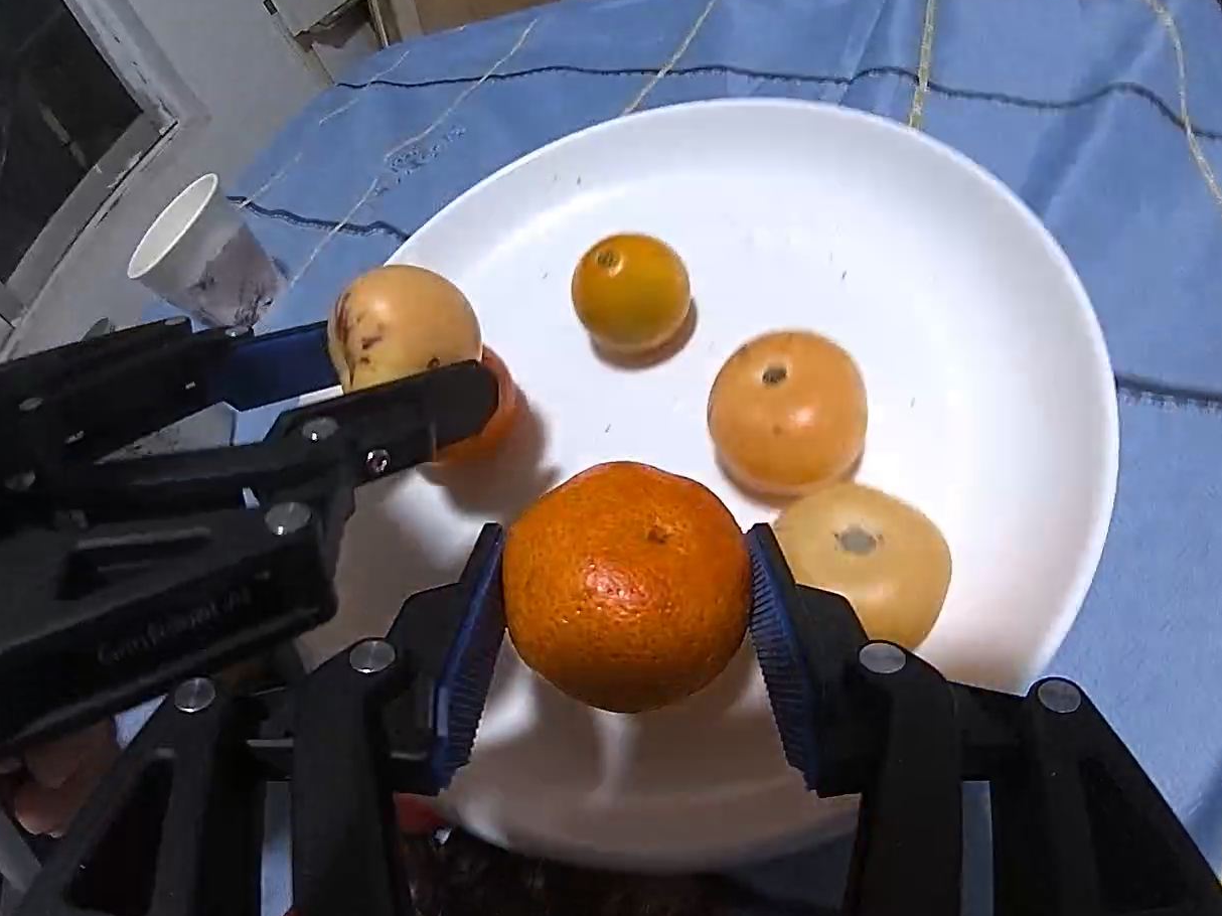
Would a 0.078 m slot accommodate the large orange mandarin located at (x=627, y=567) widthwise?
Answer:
yes
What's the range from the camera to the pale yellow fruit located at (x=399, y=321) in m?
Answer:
0.132 m
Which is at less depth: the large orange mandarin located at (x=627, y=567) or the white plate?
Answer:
the large orange mandarin
